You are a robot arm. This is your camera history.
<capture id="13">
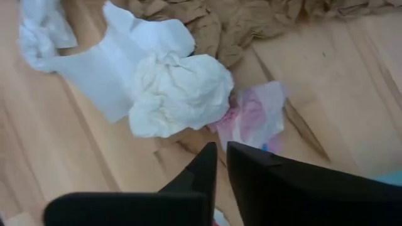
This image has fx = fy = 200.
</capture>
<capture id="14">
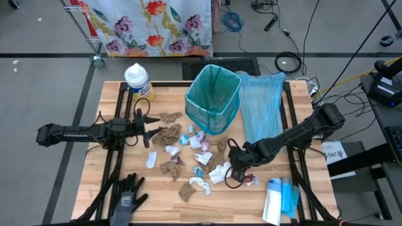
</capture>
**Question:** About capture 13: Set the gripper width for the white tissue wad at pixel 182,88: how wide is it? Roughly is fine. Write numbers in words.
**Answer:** Sixty millimetres.

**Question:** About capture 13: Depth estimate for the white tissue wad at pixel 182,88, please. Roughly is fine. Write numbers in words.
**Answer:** One hundred twenty-two millimetres.

